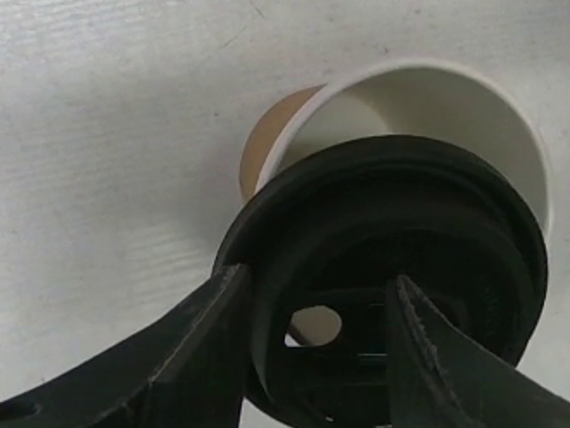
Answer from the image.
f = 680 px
Input: I want to know how far the surface at (142, 371) is from the camera. Roughly is fine. Reply in plain English.
Output: Measured from the camera, the surface at (142, 371) is 9 cm away.
Input: I want to know how far the surface at (152, 313) is from the camera. Roughly is fine. Reply in plain English.
Output: Measured from the camera, the surface at (152, 313) is 26 cm away.
Input: I want to know how far the surface at (130, 365) is from the camera. Roughly is fine. Reply in plain English.
Output: Measured from the camera, the surface at (130, 365) is 9 cm away.
Input: I want to know how far the surface at (237, 37) is from the camera. Roughly is fine. Reply in plain English.
Output: Measured from the camera, the surface at (237, 37) is 25 cm away.
Input: I want to know how far the surface at (479, 397) is from the camera. Roughly is fine. Reply in plain English.
Output: Measured from the camera, the surface at (479, 397) is 8 cm away.
Input: I want to know how far the surface at (517, 254) is from the camera. Roughly is fine. Reply in plain English.
Output: Measured from the camera, the surface at (517, 254) is 16 cm away.
Input: Find the depth of the surface at (541, 121). Roughly is fine. Reply in plain English.
Output: The surface at (541, 121) sits 29 cm from the camera.
Input: Based on this photo, what's the distance between the surface at (152, 313) and the surface at (517, 254)? Roughly is fine. Reply in plain English.
Output: In the real scene, the surface at (152, 313) and the surface at (517, 254) are separated by 15 cm, point to point.
